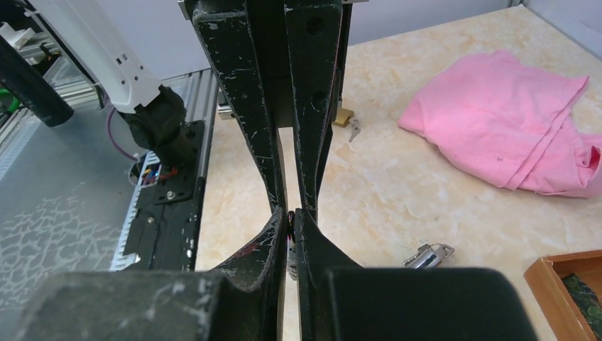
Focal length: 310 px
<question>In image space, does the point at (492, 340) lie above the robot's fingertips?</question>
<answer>No</answer>
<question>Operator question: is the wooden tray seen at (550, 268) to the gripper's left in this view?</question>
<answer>No</answer>
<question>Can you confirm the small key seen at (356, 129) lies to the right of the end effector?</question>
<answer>Yes</answer>
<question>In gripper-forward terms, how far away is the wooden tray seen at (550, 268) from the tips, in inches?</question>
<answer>1.5</answer>
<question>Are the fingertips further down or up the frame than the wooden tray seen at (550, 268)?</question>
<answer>Up</answer>
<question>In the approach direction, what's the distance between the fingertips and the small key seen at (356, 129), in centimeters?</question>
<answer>32.3</answer>
